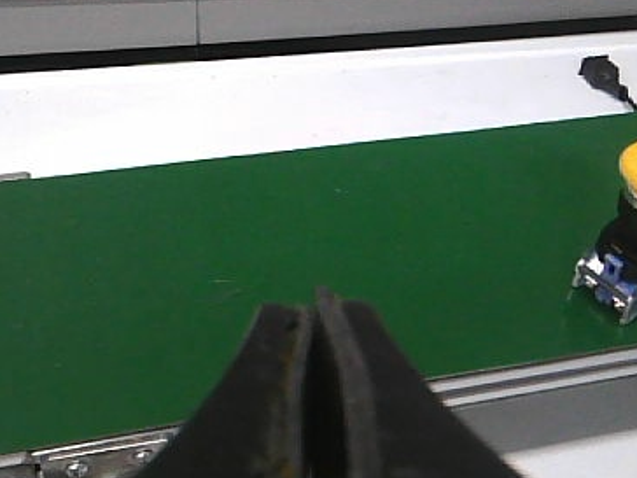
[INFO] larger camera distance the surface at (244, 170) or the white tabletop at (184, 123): white tabletop at (184, 123)
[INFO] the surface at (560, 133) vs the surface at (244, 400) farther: surface at (560, 133)
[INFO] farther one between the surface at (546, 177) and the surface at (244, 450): surface at (546, 177)
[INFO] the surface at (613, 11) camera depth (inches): 26.5
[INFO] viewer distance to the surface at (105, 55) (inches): 23.5
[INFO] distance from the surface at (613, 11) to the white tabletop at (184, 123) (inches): 14.1
